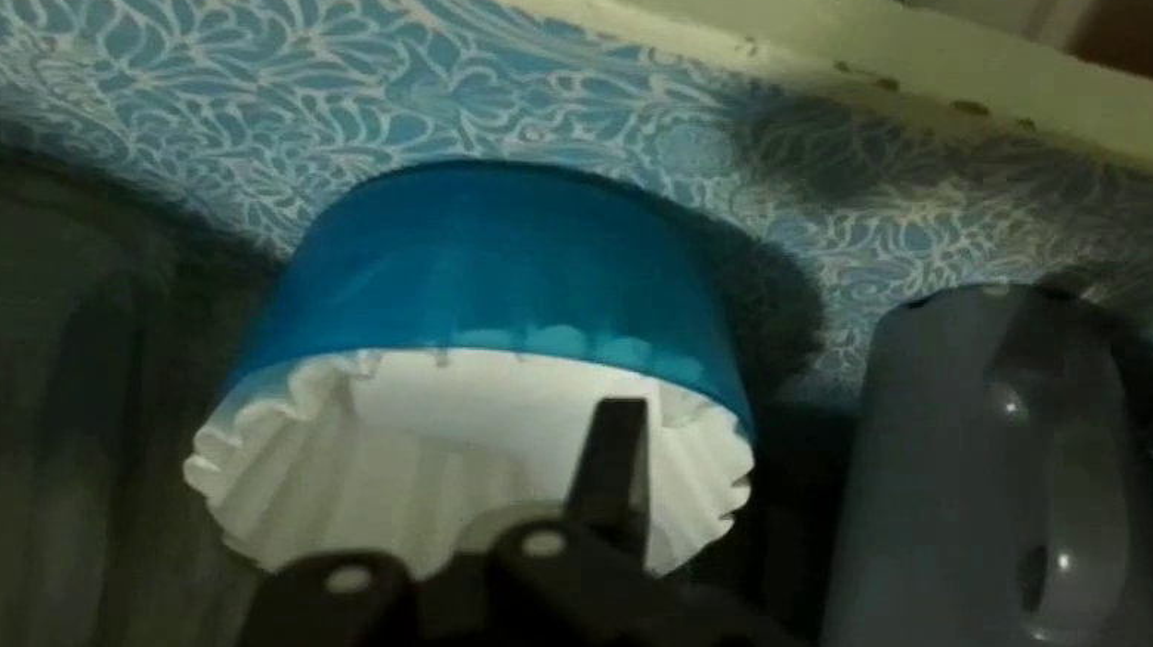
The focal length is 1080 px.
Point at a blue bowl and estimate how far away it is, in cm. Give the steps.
Pixel: (476, 256)
Endpoints: (287, 269), (722, 308)
Size in pixels = √((722 - 287)² + (308 - 269)²) = 437 px
True size ≈ 9.3 cm
Distance from the camera = focal length × true size / size in pixels = 1080 × 9.3 / 437 = 23.0 cm
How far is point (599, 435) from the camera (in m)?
0.14
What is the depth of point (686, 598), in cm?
9.8
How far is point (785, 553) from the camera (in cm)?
45.0
